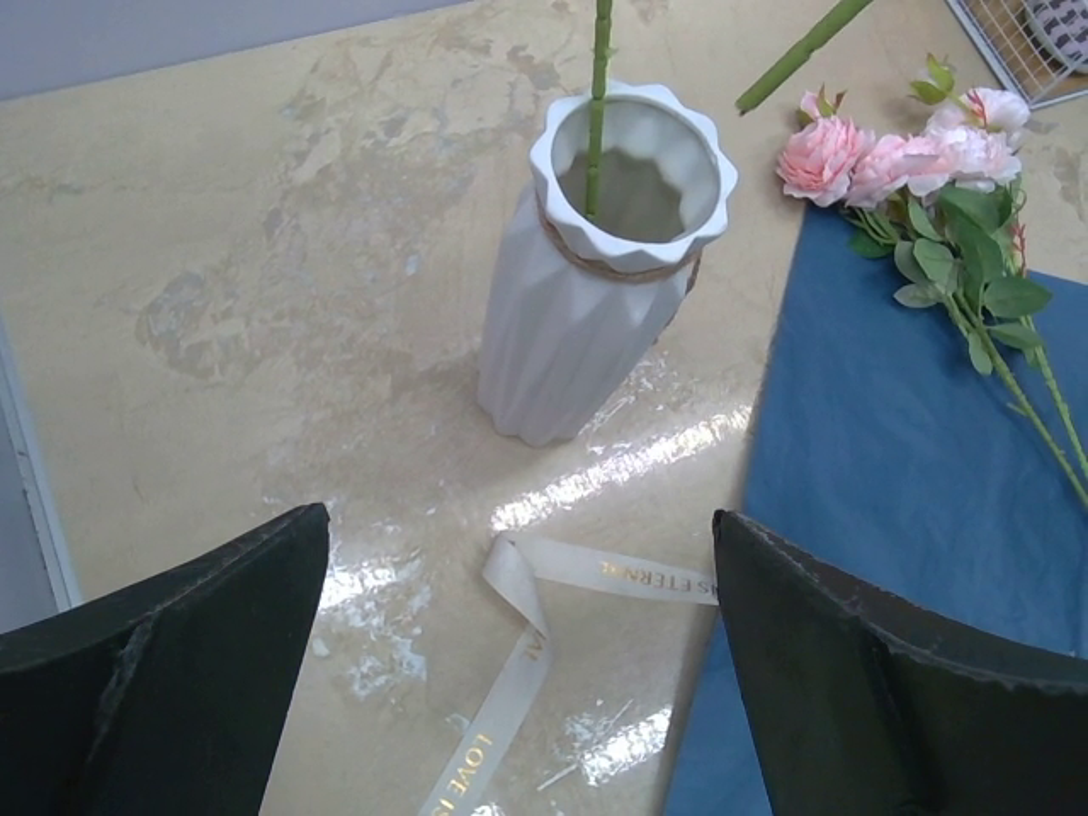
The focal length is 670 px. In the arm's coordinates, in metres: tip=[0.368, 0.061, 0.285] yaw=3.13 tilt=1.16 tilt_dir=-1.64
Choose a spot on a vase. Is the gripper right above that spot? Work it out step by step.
Vase: pixel (583, 296)
Going straight down, the gripper lands at: (484, 589)
Gap right in the image ≈ 0.028 m
Gap up in the image ≈ 0.092 m
Image right, in the arm's axes = (cos(yaw), sin(yaw)) = (cos(3.13), sin(3.13)) = (-1.000, 0.012)
Image up, in the arm's axes = (-sin(yaw), cos(yaw)) = (-0.012, -1.000)
Move = gap right * image right + gap up * image up = 0.028 * (-1.000, 0.012) + 0.092 * (-0.012, -1.000) = (-0.029, -0.092) m
Target = tip + move = (0.368, 0.061) + (-0.029, -0.092) = (0.339, -0.031) m
Length of the move = sqrt((-0.029)^2 + (-0.092)^2) = 0.096 m
Lined up (within 0.02 m)? 0.096 >= 0.02, so no
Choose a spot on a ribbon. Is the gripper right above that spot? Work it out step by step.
Ribbon: pixel (519, 560)
Going straight down, the gripper lands at: (484, 589)
Gap right in the image ≈ 0.019 m
Gap up in the image ≈ 0.016 m
Image right, in the arm's axes = (cos(yaw), sin(yaw)) = (cos(3.13), sin(3.13)) = (-1.000, 0.012)
Image up, in the arm's axes = (-sin(yaw), cos(yaw)) = (-0.012, -1.000)
Move = gap right * image right + gap up * image up = 0.019 * (-1.000, 0.012) + 0.016 * (-0.012, -1.000) = (-0.019, -0.016) m
Target = tip + move = (0.368, 0.061) + (-0.019, -0.016) = (0.349, 0.045) m
Length of the move = sqrt((-0.019)^2 + (-0.016)^2) = 0.025 m
Lined up (within 0.02 m)? 0.025 >= 0.02, so no
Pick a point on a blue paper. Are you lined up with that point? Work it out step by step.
Blue paper: pixel (896, 466)
Going straight down, the gripper lands at: (484, 589)
Gap right in the image ≈ 0.291 m
Gap up in the image ≈ 0.085 m
Image right, in the arm's axes = (cos(yaw), sin(yaw)) = (cos(3.13), sin(3.13)) = (-1.000, 0.012)
Image up, in the arm's axes = (-sin(yaw), cos(yaw)) = (-0.012, -1.000)
Move = gap right * image right + gap up * image up = 0.291 * (-1.000, 0.012) + 0.085 * (-0.012, -1.000) = (-0.292, -0.082) m
Target = tip + move = (0.368, 0.061) + (-0.292, -0.082) = (0.076, -0.021) m
Length of the move = sqrt((-0.292)^2 + (-0.082)^2) = 0.303 m
Lined up (within 0.02 m)? 0.303 >= 0.02, so no
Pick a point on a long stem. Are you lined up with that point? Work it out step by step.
Long stem: pixel (602, 33)
Going straight down, the gripper lands at: (484, 589)
Gap right in the image ≈ 0.023 m
Gap up in the image ≈ 0.148 m
Image right, in the arm's axes = (cos(yaw), sin(yaw)) = (cos(3.13), sin(3.13)) = (-1.000, 0.012)
Image up, in the arm's axes = (-sin(yaw), cos(yaw)) = (-0.012, -1.000)
Move = gap right * image right + gap up * image up = 0.023 * (-1.000, 0.012) + 0.148 * (-0.012, -1.000) = (-0.025, -0.148) m
Target = tip + move = (0.368, 0.061) + (-0.025, -0.148) = (0.343, -0.087) m
Length of the move = sqrt((-0.025)^2 + (-0.148)^2) = 0.150 m
Lined up (within 0.02 m)? 0.150 >= 0.02, so no
